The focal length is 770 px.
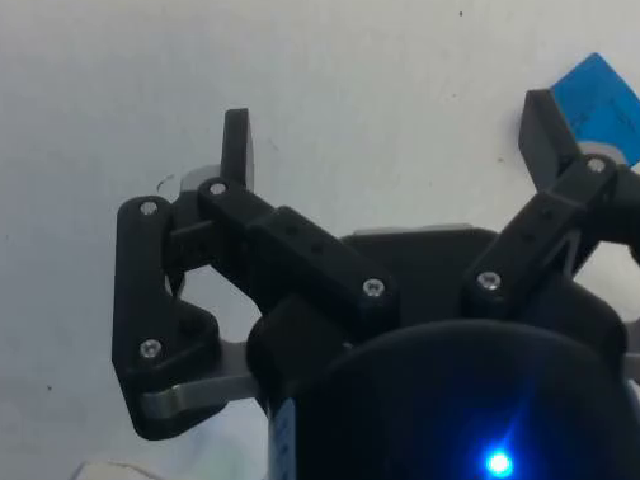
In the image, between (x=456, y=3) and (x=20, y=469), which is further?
(x=20, y=469)

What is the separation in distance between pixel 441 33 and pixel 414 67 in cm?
2.6

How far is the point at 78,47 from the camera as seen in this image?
0.458 m

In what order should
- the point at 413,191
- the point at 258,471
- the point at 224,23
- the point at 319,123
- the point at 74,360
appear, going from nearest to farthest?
the point at 224,23 → the point at 319,123 → the point at 413,191 → the point at 74,360 → the point at 258,471

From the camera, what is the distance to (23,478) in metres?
0.662

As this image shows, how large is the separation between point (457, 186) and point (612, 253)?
13.1 centimetres

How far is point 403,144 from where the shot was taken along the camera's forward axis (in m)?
0.507

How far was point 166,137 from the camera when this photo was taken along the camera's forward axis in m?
0.494

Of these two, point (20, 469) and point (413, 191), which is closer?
point (413, 191)

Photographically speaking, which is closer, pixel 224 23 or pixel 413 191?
pixel 224 23

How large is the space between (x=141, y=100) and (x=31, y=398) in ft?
0.910

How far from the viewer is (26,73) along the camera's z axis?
0.464 m

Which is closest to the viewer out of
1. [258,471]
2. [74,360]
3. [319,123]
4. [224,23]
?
[224,23]

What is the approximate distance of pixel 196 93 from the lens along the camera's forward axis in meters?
0.478

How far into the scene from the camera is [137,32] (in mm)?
454

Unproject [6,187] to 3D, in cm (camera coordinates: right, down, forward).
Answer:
(-20.7, -3.5, 50.6)

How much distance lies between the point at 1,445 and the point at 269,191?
32.9 centimetres

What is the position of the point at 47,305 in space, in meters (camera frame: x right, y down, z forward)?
(-0.200, 0.048, 0.563)

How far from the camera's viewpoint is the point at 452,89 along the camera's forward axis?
48.8 cm

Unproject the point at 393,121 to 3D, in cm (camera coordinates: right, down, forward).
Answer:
(4.7, -7.6, 49.7)

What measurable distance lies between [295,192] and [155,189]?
0.308 feet

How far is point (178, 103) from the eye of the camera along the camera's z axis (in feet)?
1.578
